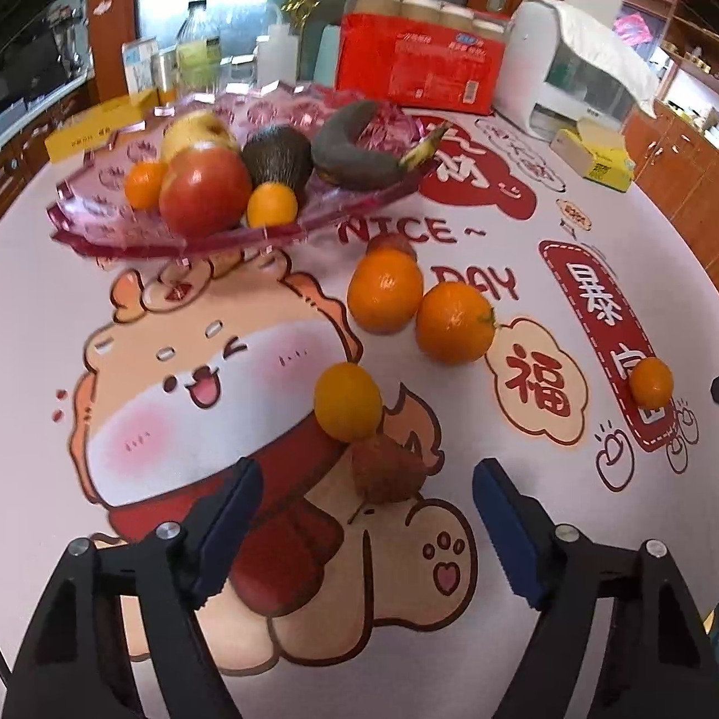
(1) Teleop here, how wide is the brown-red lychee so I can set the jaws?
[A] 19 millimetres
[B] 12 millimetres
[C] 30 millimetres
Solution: C
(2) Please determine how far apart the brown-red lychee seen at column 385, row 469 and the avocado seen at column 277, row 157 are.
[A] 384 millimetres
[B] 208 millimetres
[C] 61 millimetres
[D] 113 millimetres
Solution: B
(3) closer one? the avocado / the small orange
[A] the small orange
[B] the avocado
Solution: A
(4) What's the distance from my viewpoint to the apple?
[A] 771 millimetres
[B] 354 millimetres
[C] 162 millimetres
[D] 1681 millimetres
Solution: C
